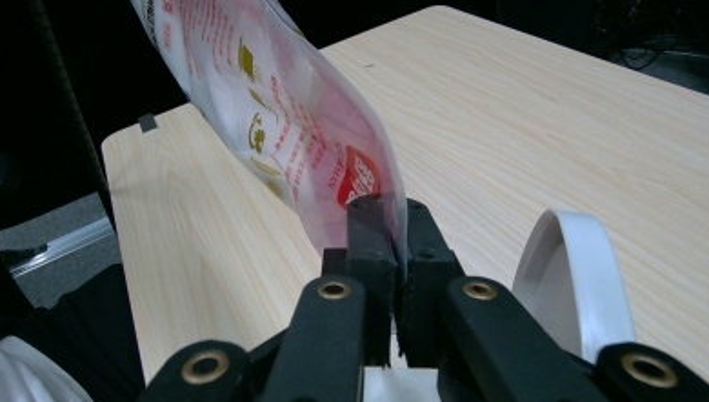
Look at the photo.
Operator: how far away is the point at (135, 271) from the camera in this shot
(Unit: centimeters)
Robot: 35.9 centimeters
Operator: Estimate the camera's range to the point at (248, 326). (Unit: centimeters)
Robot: 30.5 centimeters
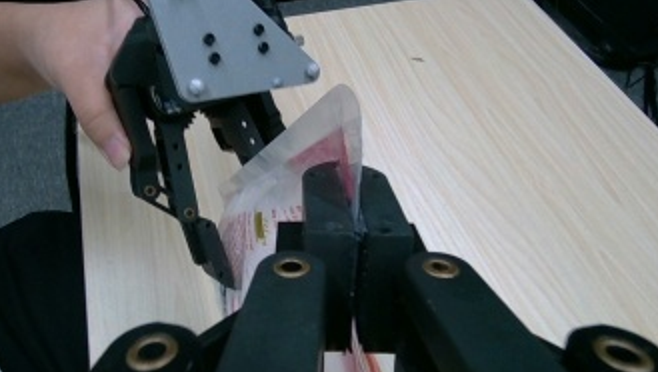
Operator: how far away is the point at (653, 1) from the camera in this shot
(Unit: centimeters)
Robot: 130.3 centimeters
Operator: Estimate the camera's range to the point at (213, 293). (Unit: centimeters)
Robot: 33.8 centimeters
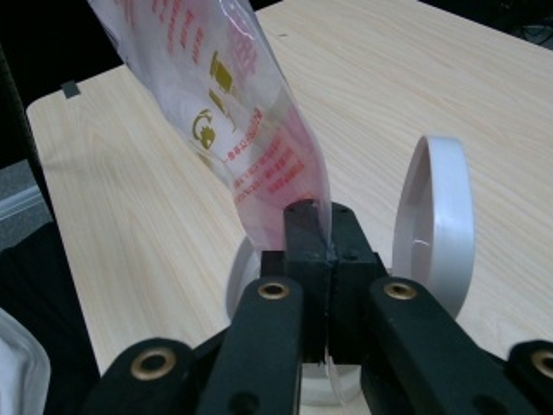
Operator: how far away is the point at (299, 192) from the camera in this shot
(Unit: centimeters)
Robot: 10.8 centimeters
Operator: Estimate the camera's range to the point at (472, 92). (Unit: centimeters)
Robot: 42.6 centimeters
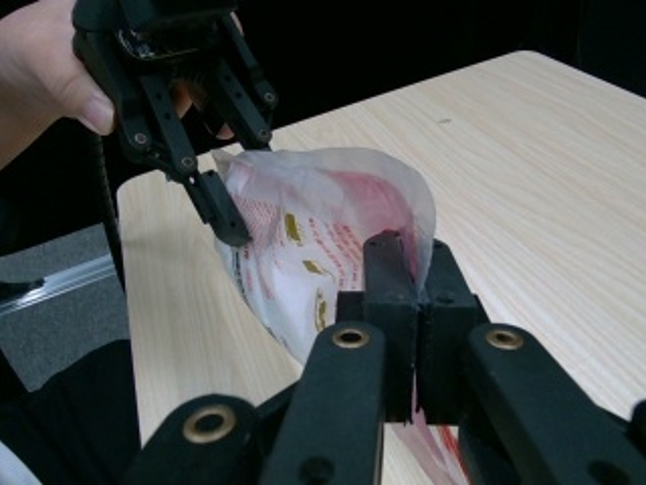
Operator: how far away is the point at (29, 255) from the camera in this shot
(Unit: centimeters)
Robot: 139.1 centimeters
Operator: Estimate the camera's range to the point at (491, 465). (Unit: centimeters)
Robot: 6.4 centimeters
